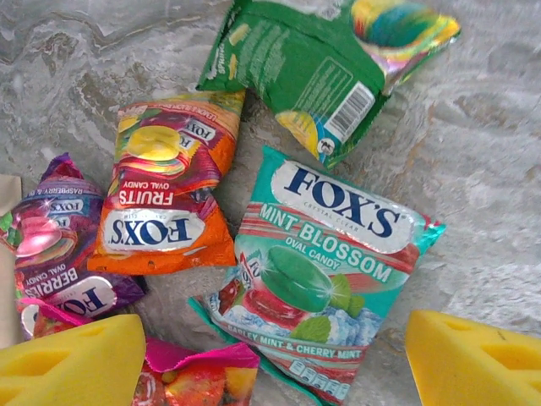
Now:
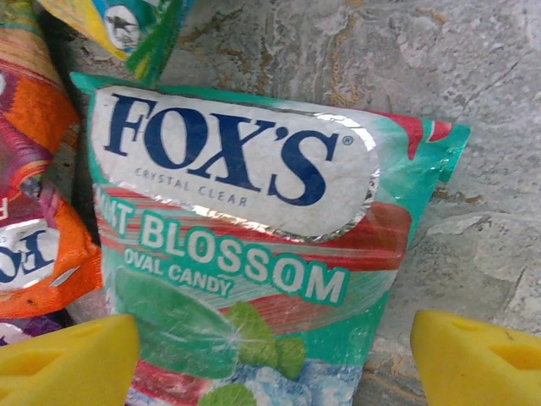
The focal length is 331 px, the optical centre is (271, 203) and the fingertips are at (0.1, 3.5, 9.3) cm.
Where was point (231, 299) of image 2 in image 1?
[337, 271]
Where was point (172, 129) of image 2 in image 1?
[327, 190]
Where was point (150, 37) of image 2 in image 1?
[335, 153]
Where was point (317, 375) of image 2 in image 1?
[365, 317]
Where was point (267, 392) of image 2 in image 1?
[338, 322]
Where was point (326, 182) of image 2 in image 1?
[392, 230]
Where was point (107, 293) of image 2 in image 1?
[251, 260]
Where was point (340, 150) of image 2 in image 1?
[400, 219]
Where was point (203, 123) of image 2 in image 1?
[342, 192]
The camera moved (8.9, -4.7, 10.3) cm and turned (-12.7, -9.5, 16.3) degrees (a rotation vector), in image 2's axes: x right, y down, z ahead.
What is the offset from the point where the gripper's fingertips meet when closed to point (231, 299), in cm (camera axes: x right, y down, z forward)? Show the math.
Match in image 1: (337, 271)
Lens distortion: small
With the camera's turn undone = (337, 271) rotated by (12.7, 9.5, -16.3) degrees = (401, 169)
Disparity in x = 401 - 231 = 170 px
Pixels from centre = 401 - 271 = 130 px
Depth = (focal length × move right - pixels from centre × move ahead) / disparity = (331 × 8.9 - 130 × 10.3) / 170 = (2945.9 - 1339) / 170 = 1606.9 / 170 = 9.5 cm
Right of the camera = (x - centre x) × depth / focal length = (231 - 271) × 9.5 / 331 = -1.1 cm
Down from the camera = (y - centre y) × depth / focal length = (299 - 203) × 9.5 / 331 = 2.8 cm
From the fingertips = (right, down, depth) - fingertips = (-1.1, 2.8, 9.5) - (0.1, 3.5, 9.3) = (-1.2, -0.7, 0.2) cm
Is that point where the fingertips would close? yes
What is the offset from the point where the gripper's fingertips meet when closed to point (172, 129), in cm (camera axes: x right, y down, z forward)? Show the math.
Match in image 1: (327, 190)
Lens distortion: small
With the camera's turn undone = (327, 190) rotated by (12.7, 9.5, -16.3) degrees = (371, 88)
Disparity in x = 371 - 172 = 199 px
Pixels from centre = 371 - 271 = 100 px
Depth = (focal length × move right - pixels from centre × move ahead) / disparity = (331 × 8.9 - 100 × 10.3) / 199 = (2945.9 - 1030) / 199 = 1915.9 / 199 = 9.6 cm
Right of the camera = (x - centre x) × depth / focal length = (172 - 271) × 9.6 / 331 = -2.9 cm
Down from the camera = (y - centre y) × depth / focal length = (129 - 203) × 9.6 / 331 = -2.1 cm
From the fingertips = (right, down, depth) - fingertips = (-2.9, -2.1, 9.6) - (0.1, 3.5, 9.3) = (-3.0, -5.6, 0.3) cm
Is that point where the fingertips would close? no
